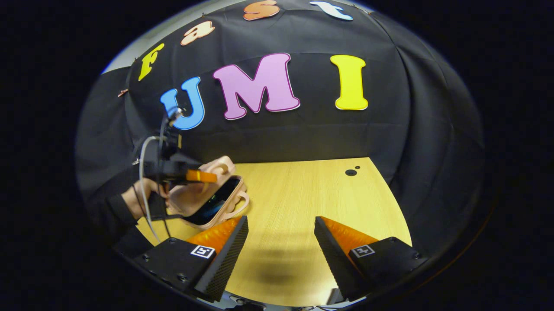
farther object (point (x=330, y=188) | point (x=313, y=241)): Point (x=330, y=188)
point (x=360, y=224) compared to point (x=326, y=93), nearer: Point (x=360, y=224)
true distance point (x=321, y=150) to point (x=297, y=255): 22.0 inches
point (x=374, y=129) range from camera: 21.6 inches
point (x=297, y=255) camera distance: 11.2 inches
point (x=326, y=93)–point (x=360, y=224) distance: 22.3 inches
